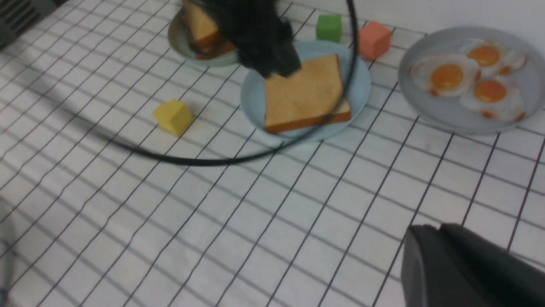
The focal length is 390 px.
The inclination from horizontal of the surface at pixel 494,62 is 6°.
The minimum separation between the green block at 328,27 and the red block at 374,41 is 3.0 cm.
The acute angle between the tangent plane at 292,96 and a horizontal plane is 4°.
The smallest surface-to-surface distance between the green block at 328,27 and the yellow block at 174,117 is 22.7 cm.
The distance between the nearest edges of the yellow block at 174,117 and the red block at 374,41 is 26.8 cm.
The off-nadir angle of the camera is 36°.
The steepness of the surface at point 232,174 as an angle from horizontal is 0°.
